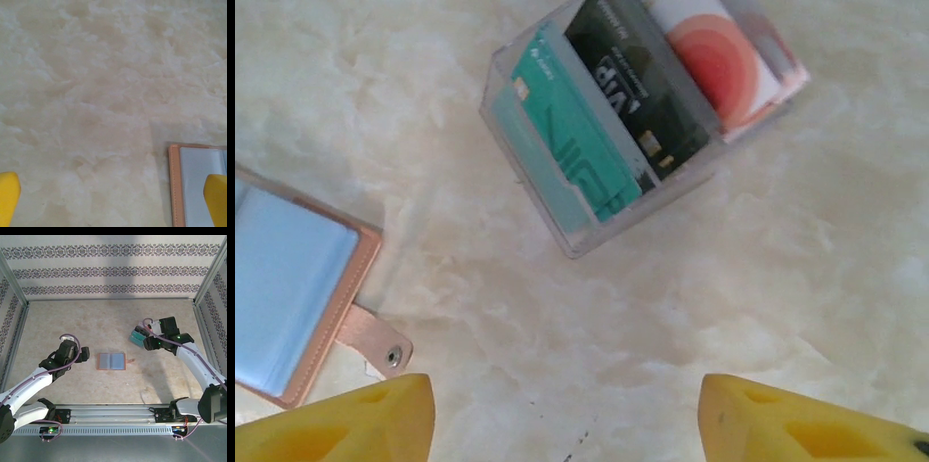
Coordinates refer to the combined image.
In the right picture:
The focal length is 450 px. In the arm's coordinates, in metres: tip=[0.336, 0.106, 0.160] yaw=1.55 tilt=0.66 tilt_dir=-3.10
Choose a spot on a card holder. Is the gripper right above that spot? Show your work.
Card holder: at (268, 293)
Going straight down, the gripper lands at: (577, 350)
Error right in the image ≈ -0.168 m
Error up in the image ≈ 0.030 m
Image right, in the arm's axes = (cos(yaw), sin(yaw)) = (cos(1.55), sin(1.55)) = (0.021, 1.000)
Image up, in the arm's axes = (-sin(yaw), cos(yaw)) = (-1.000, 0.021)
Move = error right * image right + error up * image up = -0.168 * (0.021, 1.000) + 0.030 * (-1.000, 0.021) = (-0.034, -0.167) m
Goal = tip + move = (0.336, 0.106) + (-0.034, -0.167) = (0.302, -0.061) m
Distance to move = sqrt((-0.034)^2 + (-0.167)^2) = 0.170 m
Lined up (within 0.02 m)? 0.170 >= 0.02, so no
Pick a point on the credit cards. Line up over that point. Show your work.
Credit cards: at (638, 91)
Going straight down, the gripper lands at: (577, 350)
Error right in the image ≈ 0.029 m
Error up in the image ≈ 0.121 m
Image right, in the arm's axes = (cos(yaw), sin(yaw)) = (cos(1.55), sin(1.55)) = (0.021, 1.000)
Image up, in the arm's axes = (-sin(yaw), cos(yaw)) = (-1.000, 0.021)
Move = error right * image right + error up * image up = 0.029 * (0.021, 1.000) + 0.121 * (-1.000, 0.021) = (-0.120, 0.032) m
Goal = tip + move = (0.336, 0.106) + (-0.120, 0.032) = (0.216, 0.138) m
Distance to move = sqrt((-0.120)^2 + 0.032^2) = 0.124 m
Lined up to begin with (within 0.02 m)? 0.124 >= 0.02, so no
